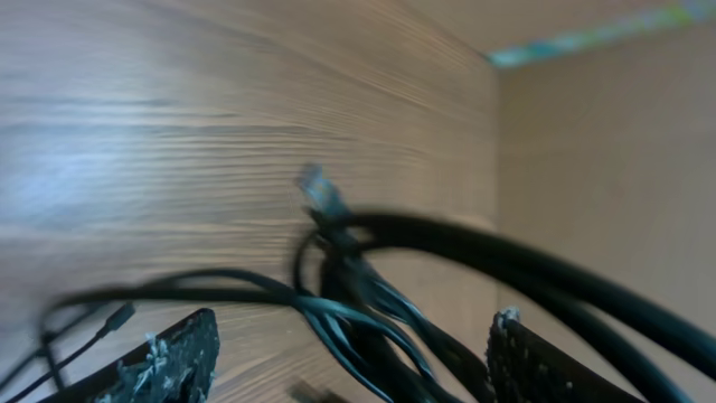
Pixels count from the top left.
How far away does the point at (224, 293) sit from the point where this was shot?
396 millimeters

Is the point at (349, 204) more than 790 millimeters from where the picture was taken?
no

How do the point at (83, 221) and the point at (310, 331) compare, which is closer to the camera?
the point at (83, 221)

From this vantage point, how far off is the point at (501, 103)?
913 millimeters

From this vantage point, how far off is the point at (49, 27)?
294 millimeters

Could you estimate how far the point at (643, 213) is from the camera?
710 millimeters

